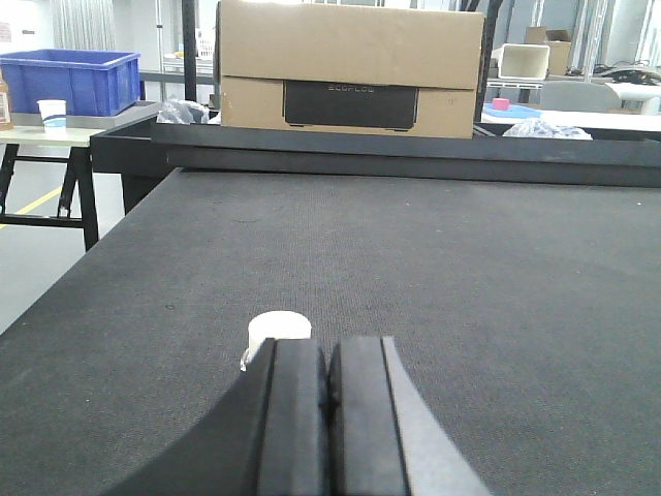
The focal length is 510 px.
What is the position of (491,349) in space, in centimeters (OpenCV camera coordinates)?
(14.1, 10.2, 41.9)

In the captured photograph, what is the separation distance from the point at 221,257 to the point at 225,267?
2.7 cm

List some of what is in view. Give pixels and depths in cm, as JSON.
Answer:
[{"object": "valve", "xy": [280, 327], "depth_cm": 38.9}, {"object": "paper cup", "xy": [52, 113], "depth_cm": 125.6}, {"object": "belt", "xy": [485, 280], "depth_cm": 54.4}, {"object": "large cardboard box", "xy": [351, 67], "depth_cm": 87.8}, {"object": "blue crate", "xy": [72, 82], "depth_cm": 127.2}]

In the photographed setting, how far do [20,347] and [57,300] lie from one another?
0.081 metres

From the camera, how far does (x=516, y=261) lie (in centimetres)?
59.7

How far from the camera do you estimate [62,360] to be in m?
0.384

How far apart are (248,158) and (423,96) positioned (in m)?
0.333

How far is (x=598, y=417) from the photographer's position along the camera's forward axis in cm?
35.0

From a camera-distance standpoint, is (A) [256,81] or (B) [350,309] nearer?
(B) [350,309]

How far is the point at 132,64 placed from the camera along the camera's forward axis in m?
1.512

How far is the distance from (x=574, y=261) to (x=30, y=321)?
0.573 meters

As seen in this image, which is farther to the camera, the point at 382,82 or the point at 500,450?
the point at 382,82

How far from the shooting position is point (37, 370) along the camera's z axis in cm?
37.3

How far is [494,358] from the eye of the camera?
0.409 meters

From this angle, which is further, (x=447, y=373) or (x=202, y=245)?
(x=202, y=245)

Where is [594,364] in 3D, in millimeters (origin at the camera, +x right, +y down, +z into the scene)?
(218, 110, 407)

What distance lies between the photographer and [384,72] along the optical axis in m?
0.885

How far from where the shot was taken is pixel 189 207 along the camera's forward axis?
2.439ft
